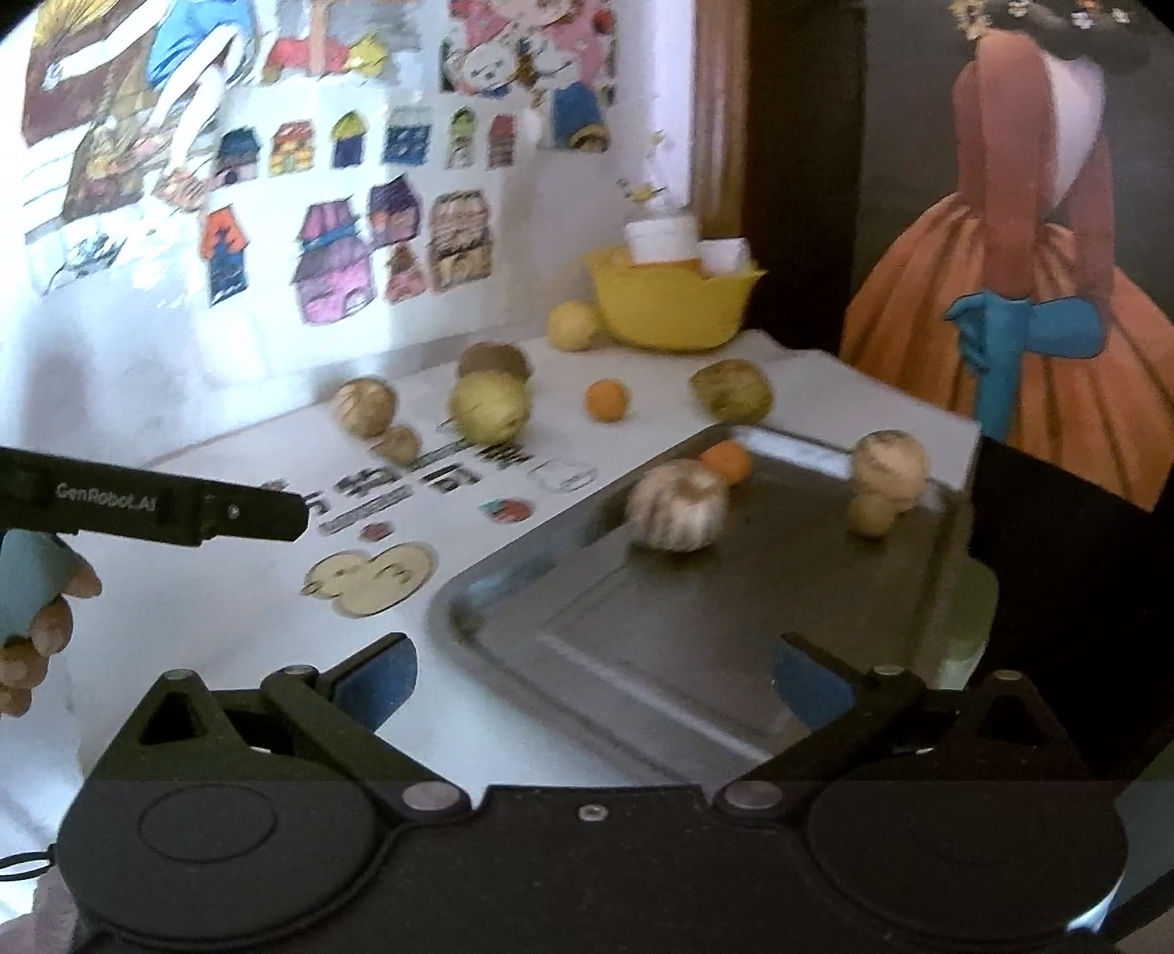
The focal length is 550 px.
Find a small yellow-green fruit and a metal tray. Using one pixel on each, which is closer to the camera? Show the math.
Small yellow-green fruit: pixel (486, 402), depth ~ 36.6 cm
Metal tray: pixel (642, 654), depth ~ 23.1 cm
Compare the depths: 23.1 < 36.6
Closer: metal tray
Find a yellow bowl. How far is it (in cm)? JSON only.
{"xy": [666, 310], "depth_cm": 54.5}
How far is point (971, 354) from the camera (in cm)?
64.6
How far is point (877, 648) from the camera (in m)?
0.23
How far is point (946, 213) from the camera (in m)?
0.58
